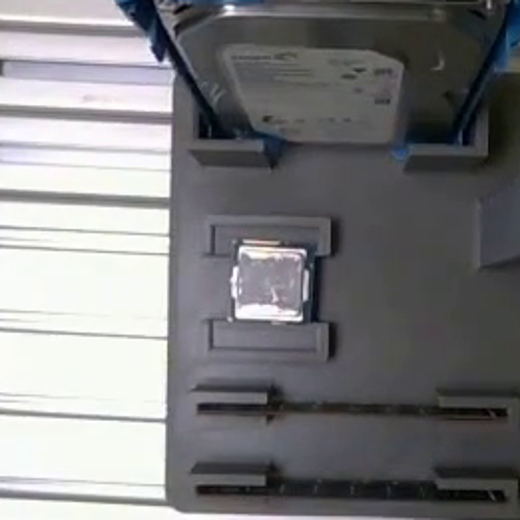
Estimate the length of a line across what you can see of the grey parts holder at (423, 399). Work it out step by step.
True size: about 16.4 cm
Edge pixels: (384, 512), (390, 154)
Apparent size = sqrt((390 - 384)^2 + (512 - 154)^2) = 358 px
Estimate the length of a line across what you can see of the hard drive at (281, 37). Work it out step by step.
True size: about 11.0 cm
Edge pixels: (143, 29), (509, 51)
Apparent size = sqrt((509 - 143)^2 + (51 - 29)^2) = 367 px
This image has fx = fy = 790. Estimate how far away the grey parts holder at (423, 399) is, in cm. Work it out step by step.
Depth = focal length * true size / apparent size = 790 * 16.4 / 358 = 36.2 cm
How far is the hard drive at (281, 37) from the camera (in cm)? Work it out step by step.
Depth = focal length * true size / apparent size = 790 * 11.0 / 367 = 23.7 cm
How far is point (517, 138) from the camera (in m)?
0.362
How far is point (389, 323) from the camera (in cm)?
36.1
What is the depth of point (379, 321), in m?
0.361
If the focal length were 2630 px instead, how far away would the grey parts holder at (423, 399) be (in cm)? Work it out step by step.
Depth = focal length * true size / apparent size = 2630 * 16.4 / 358 = 120.5 cm
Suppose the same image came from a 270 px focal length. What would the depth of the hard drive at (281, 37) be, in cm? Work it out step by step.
Depth = focal length * true size / apparent size = 270 * 11.0 / 367 = 8.1 cm
